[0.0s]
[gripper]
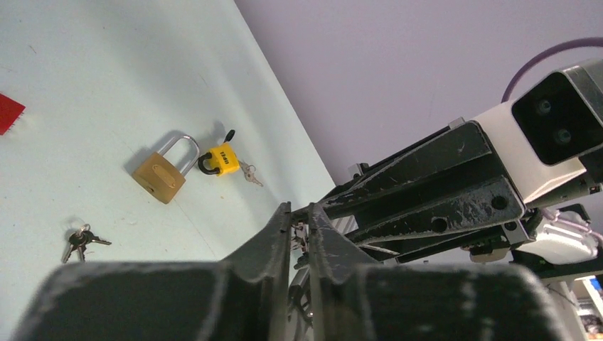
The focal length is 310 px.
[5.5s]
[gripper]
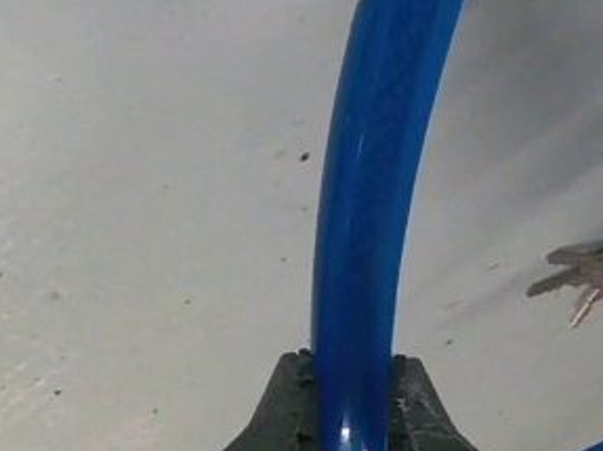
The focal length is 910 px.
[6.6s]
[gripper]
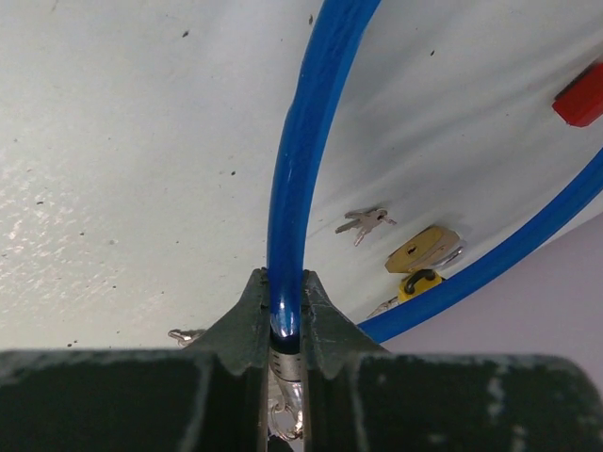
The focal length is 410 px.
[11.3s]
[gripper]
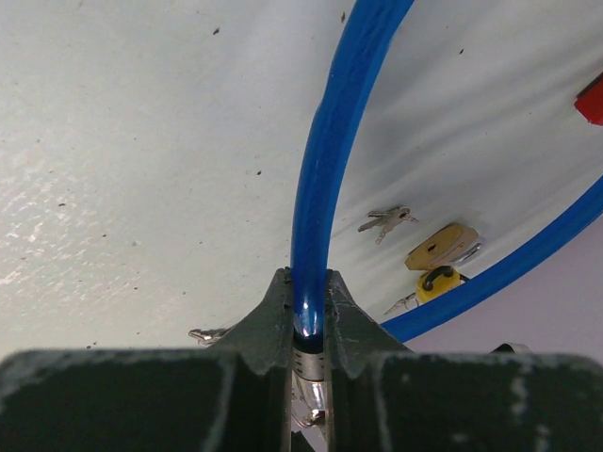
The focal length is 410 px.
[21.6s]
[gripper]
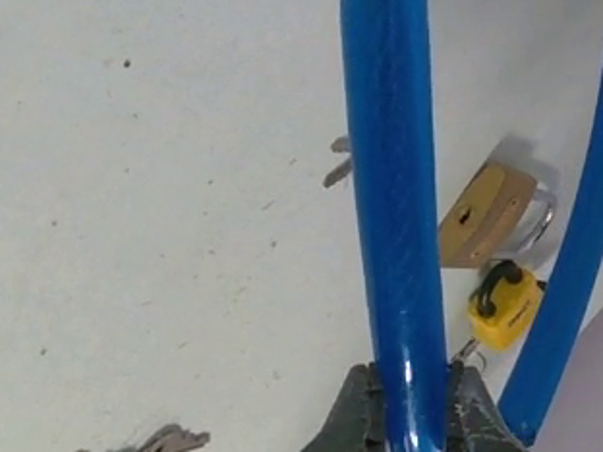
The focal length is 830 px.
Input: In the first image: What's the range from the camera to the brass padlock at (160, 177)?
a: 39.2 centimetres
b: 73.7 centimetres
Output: a
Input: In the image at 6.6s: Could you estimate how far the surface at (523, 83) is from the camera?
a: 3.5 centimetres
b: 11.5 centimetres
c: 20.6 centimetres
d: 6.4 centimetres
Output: c
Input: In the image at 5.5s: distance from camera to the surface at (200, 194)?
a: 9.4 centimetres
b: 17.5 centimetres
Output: b
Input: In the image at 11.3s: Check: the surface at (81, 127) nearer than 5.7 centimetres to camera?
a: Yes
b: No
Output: b
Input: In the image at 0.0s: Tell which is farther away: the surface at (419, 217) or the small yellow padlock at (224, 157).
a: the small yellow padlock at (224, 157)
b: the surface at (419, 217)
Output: a
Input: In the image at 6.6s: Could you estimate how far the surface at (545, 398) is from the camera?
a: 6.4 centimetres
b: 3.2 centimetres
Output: b
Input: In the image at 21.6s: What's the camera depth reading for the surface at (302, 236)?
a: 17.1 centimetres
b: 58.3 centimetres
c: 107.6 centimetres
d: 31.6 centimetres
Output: d
